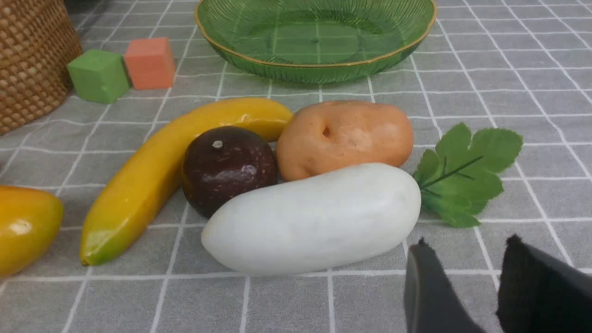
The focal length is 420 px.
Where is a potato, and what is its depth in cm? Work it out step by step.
Pixel: (342, 133)
Edge pixels: (276, 145), (411, 127)
Apparent size = sqrt((411 - 276)**2 + (145 - 127)**2) = 136 px
Physical size ~ 9.1 cm
Depth = focal length * physical size / apparent size = 420 * 9.1 / 136 = 28.1 cm
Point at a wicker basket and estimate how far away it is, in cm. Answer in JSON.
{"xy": [40, 40], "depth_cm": 36.2}
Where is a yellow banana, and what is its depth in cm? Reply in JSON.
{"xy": [136, 193], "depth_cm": 26.5}
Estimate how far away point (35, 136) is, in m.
0.356
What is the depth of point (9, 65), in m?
0.341
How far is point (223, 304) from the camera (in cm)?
23.9
